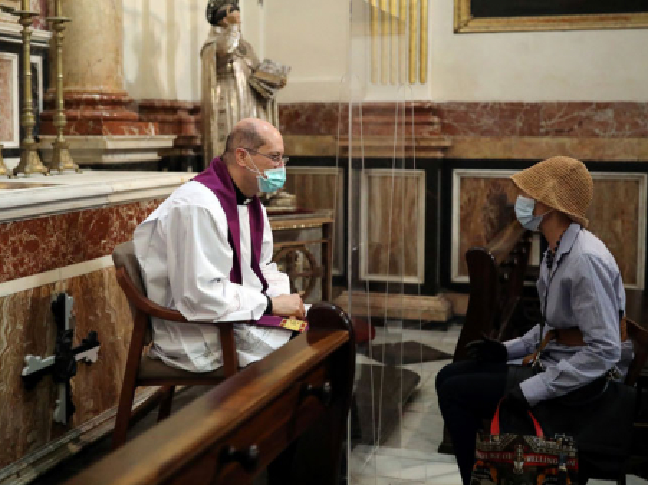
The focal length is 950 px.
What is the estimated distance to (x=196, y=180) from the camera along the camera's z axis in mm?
3561

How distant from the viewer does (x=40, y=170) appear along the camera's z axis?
438 cm

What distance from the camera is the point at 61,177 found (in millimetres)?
4346

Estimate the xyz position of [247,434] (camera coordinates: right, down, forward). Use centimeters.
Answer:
(-15, 38, 190)

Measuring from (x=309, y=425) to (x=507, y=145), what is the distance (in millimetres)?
4445

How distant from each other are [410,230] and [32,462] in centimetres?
183

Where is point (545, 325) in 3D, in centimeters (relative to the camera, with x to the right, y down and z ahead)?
(78, 29, 330)

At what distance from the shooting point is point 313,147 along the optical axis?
22.6 ft

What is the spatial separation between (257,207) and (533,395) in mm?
1416

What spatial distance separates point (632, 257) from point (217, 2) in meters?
3.14

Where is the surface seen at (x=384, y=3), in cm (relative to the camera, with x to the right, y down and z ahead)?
(43, -169, 665)

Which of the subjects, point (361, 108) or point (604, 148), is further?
point (604, 148)

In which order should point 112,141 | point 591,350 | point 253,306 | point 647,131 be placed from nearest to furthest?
point 591,350
point 253,306
point 112,141
point 647,131

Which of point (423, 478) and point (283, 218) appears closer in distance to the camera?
point (423, 478)

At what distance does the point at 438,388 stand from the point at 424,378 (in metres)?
1.93

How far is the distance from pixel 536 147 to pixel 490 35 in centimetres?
83

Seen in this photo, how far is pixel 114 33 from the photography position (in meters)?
5.12

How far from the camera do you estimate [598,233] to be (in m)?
6.26

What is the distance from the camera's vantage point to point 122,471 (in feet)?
4.74

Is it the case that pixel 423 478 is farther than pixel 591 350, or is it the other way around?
pixel 423 478

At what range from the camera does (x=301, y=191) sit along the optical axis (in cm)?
691

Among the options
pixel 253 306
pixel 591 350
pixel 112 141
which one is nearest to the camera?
pixel 591 350

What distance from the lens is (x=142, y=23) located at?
5809 millimetres
